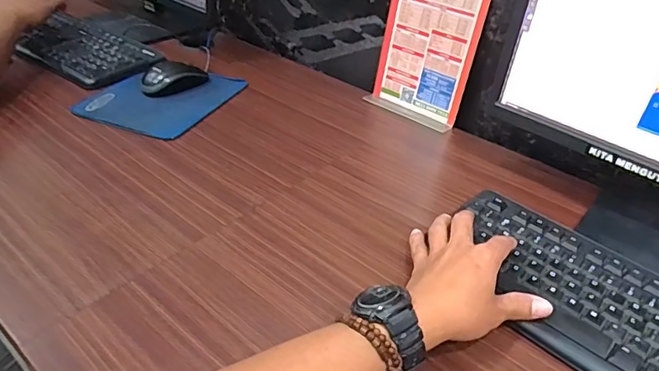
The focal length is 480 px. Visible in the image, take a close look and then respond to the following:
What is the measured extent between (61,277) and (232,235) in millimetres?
162

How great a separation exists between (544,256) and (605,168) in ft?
0.791

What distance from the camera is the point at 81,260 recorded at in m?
0.464

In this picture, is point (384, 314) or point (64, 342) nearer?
point (384, 314)

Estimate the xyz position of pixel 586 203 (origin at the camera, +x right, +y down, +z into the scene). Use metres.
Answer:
(0.310, 0.023, 0.579)

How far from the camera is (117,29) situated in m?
0.923

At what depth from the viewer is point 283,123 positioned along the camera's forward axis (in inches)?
27.68

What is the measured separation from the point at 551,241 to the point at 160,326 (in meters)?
0.392

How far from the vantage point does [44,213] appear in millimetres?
508

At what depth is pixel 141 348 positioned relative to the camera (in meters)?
0.395

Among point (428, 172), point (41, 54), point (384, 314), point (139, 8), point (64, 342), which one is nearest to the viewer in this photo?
point (384, 314)

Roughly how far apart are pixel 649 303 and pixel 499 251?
15.0 centimetres

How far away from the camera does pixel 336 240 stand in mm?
512

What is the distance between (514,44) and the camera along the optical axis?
1.826ft

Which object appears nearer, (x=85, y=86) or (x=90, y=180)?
(x=90, y=180)

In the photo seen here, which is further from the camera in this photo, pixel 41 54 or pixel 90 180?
pixel 41 54

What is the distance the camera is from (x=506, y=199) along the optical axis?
557 millimetres

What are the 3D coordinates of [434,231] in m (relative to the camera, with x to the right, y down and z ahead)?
(0.101, 0.045, 0.458)

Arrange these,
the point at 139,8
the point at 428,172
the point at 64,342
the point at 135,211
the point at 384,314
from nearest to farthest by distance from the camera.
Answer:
the point at 384,314 < the point at 64,342 < the point at 135,211 < the point at 428,172 < the point at 139,8

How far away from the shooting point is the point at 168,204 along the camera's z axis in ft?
1.759

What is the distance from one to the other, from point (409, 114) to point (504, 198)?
269mm

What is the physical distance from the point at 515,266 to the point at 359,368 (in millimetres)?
223

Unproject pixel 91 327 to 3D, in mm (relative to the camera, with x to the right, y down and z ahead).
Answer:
(-202, 122, 408)
